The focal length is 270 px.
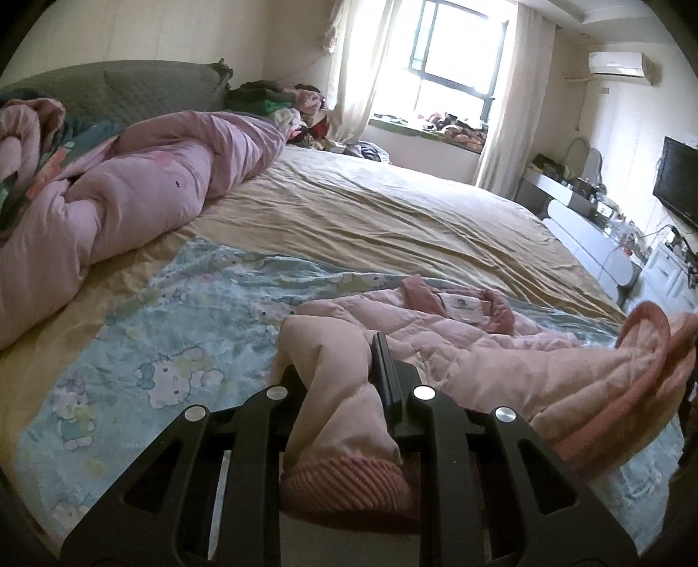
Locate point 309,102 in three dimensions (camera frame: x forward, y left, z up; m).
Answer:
(1.710, 0.302, 1.335)

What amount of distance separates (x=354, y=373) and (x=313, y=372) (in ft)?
0.047

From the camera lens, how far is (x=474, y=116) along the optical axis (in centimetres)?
261.5

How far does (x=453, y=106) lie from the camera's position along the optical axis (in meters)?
2.613

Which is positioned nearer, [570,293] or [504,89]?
[570,293]

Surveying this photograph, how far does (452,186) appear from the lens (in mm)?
1392

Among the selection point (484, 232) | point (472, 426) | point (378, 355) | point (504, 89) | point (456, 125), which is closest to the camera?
point (472, 426)

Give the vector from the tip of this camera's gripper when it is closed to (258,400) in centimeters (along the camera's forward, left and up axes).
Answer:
(-5.4, 2.9, -0.4)

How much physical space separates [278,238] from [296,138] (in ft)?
4.721

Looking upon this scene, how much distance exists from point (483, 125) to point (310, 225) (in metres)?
2.612

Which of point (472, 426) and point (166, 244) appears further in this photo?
point (166, 244)

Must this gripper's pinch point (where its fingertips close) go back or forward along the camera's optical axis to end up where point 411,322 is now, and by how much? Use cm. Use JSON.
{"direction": "forward", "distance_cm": 22.3}

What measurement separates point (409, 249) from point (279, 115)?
1463 mm

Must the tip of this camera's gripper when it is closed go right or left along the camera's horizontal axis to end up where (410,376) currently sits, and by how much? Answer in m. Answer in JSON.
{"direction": "right", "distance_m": 0.023}

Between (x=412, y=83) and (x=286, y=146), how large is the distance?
6.957 feet

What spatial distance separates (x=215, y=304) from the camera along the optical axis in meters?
0.422

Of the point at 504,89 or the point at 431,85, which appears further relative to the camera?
the point at 431,85

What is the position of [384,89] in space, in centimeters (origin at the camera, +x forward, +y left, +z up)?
(257.9, -42.5, 222.5)

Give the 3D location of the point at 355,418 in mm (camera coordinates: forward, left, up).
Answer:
(69, -2, -40)

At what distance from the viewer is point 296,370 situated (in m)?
0.095

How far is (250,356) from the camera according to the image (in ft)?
1.180

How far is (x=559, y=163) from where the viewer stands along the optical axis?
6.931 ft

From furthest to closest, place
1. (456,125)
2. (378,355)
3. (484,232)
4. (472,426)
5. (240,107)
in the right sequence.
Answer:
(456,125), (240,107), (484,232), (378,355), (472,426)

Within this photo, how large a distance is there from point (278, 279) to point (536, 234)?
1189mm

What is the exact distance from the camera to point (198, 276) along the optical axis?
46.4 centimetres

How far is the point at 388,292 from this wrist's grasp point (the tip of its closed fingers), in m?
0.343

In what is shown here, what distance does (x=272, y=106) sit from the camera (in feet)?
4.836
